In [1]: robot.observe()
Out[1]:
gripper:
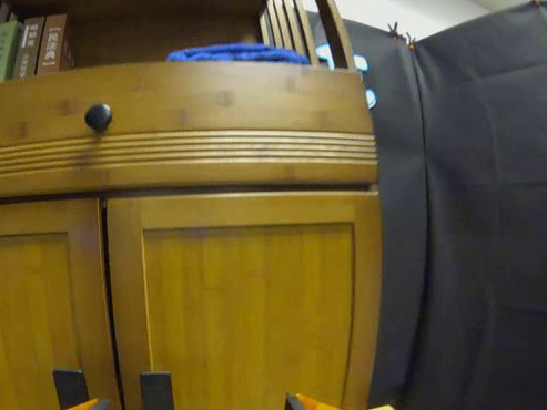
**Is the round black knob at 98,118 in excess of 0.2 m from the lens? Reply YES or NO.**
YES.

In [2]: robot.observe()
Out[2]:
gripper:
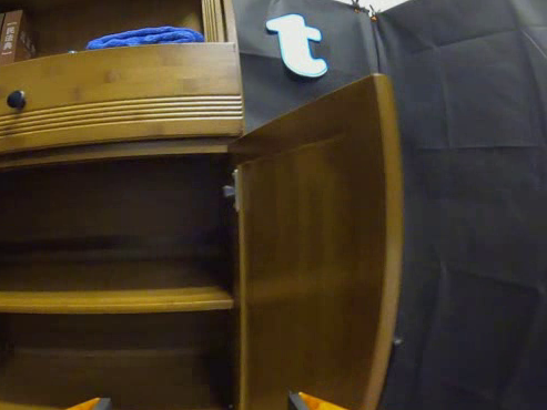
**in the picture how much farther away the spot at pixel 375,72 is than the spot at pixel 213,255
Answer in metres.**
0.446 m.

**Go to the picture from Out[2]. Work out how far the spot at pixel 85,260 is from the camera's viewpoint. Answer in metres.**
0.660 m.

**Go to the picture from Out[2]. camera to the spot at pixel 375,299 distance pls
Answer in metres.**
0.180 m.

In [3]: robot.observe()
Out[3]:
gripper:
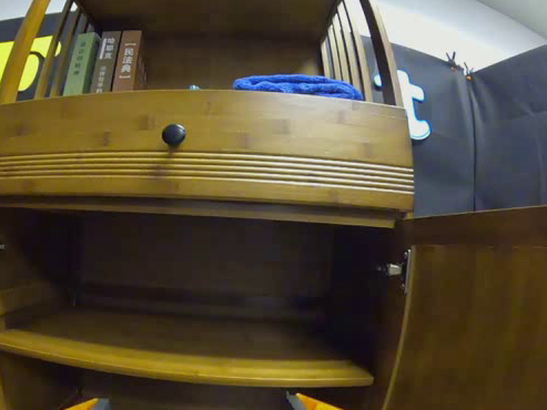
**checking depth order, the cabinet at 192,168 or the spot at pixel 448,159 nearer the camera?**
The cabinet at 192,168.

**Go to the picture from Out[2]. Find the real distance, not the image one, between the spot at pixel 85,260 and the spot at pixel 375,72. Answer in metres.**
1.178 m.

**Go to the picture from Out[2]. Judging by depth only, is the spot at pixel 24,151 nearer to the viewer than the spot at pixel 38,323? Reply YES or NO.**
YES.

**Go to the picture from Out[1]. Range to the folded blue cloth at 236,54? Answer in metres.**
0.433 m.

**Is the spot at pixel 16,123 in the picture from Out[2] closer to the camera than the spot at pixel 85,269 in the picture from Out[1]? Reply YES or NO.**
NO.

